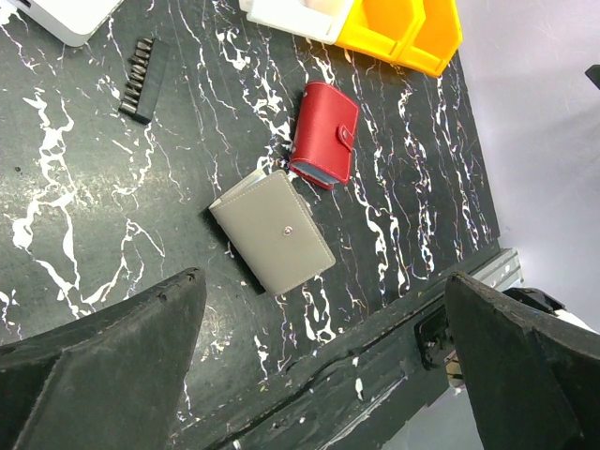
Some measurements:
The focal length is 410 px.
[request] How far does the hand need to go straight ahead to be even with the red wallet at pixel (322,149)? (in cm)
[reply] 26.5 cm
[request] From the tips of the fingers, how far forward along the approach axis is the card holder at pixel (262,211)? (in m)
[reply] 0.164 m
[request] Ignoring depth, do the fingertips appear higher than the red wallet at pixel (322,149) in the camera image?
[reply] no
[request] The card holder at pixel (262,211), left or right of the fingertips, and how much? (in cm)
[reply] left: 5.9 cm
